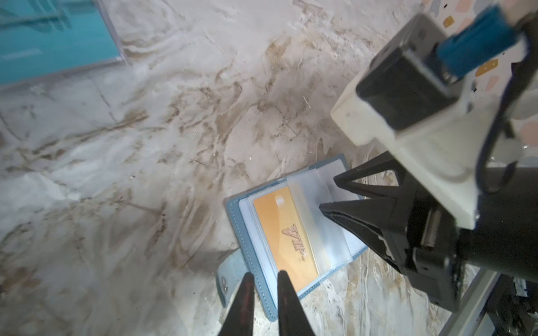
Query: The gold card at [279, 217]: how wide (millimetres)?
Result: roughly 39 millimetres
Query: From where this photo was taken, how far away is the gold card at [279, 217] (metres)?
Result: roughly 0.181 metres
